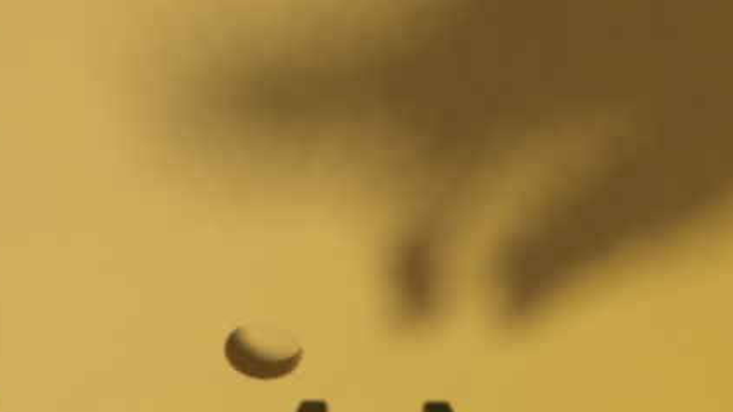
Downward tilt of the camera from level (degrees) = 59
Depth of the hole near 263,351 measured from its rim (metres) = 0.005
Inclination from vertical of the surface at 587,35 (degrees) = 90
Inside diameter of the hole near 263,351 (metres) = 0.014
